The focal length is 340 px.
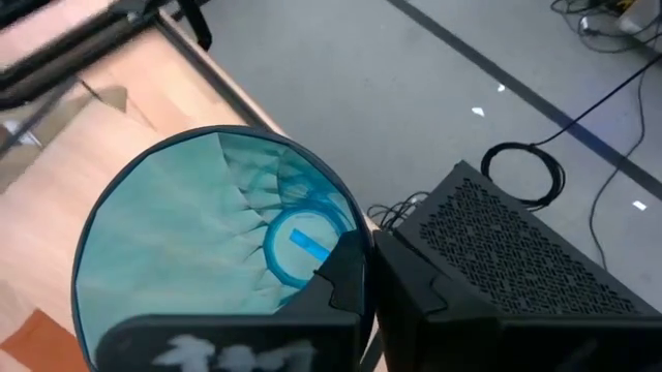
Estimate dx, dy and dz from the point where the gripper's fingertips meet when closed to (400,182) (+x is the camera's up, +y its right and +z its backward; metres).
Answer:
(0.036, 0.275, -1.284)

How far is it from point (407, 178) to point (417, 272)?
135.8cm

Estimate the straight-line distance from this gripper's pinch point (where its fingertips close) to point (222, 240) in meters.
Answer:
0.06

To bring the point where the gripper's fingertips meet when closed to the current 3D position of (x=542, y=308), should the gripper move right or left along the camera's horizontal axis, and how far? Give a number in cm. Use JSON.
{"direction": "right", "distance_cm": 42.6}

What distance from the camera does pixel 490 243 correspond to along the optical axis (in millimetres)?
734

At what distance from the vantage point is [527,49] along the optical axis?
163.9cm

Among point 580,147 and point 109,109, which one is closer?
point 109,109

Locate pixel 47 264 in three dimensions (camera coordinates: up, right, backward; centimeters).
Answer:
(-7.5, -27.6, -31.9)

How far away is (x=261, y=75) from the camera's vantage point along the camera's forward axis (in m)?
1.60

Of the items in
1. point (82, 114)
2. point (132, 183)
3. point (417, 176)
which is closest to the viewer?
point (132, 183)

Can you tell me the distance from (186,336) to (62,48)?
2.486 ft

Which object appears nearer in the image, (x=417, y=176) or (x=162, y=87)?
(x=162, y=87)

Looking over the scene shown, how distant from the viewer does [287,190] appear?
5.23 inches

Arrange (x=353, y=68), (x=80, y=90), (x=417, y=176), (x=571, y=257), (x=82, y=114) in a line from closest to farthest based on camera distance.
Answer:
(x=82, y=114) < (x=80, y=90) < (x=571, y=257) < (x=417, y=176) < (x=353, y=68)

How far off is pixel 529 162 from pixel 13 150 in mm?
1568

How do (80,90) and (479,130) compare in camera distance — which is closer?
(80,90)

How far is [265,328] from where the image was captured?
0.03 m

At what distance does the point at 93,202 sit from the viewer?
0.34 meters

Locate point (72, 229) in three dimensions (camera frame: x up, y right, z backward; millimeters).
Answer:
(-44, -260, -330)

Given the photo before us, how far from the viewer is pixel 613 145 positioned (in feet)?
4.76

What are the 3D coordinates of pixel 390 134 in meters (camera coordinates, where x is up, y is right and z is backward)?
(0.228, 0.257, -1.475)

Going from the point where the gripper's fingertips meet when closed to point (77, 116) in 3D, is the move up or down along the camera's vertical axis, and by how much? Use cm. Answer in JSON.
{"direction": "up", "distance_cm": 9.9}

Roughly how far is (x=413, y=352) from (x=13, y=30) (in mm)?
885

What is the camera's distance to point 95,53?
1.906 feet

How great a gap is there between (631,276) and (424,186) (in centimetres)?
83.9

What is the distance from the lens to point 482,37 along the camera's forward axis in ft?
5.49

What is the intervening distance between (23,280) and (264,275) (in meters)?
0.33
